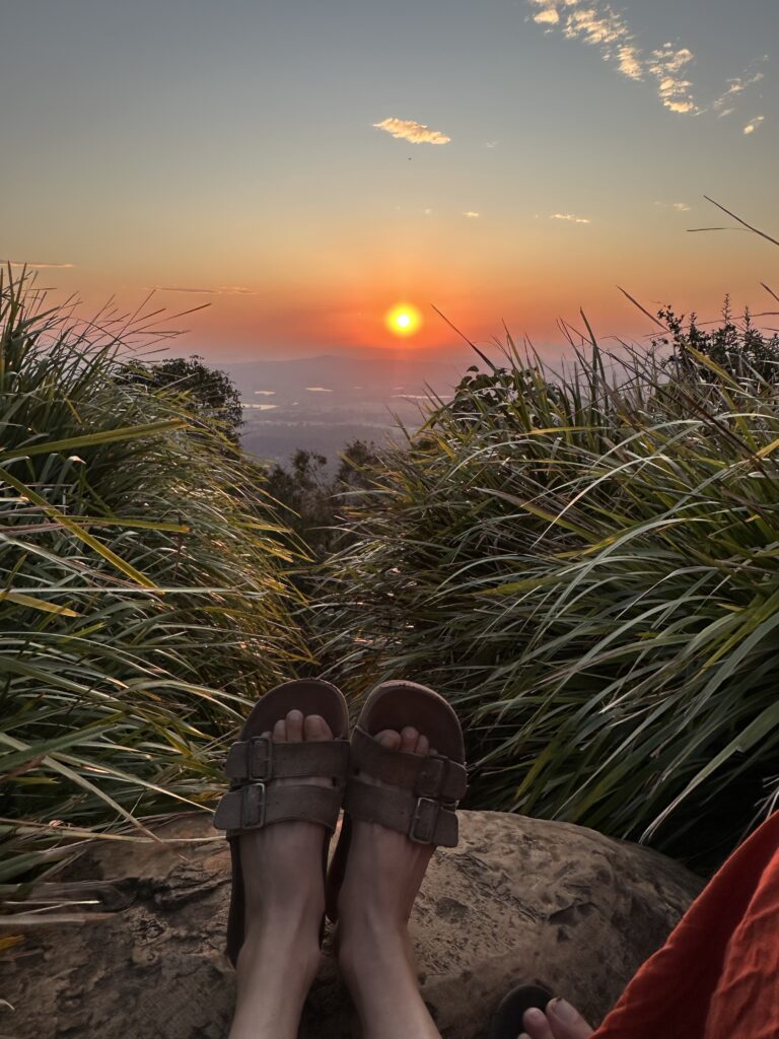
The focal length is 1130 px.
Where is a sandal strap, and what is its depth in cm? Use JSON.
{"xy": [276, 807], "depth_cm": 84.0}
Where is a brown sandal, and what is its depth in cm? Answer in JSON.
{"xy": [283, 764], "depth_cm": 86.5}
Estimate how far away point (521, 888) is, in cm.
81.9
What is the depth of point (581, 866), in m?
0.829
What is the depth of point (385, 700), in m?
0.914
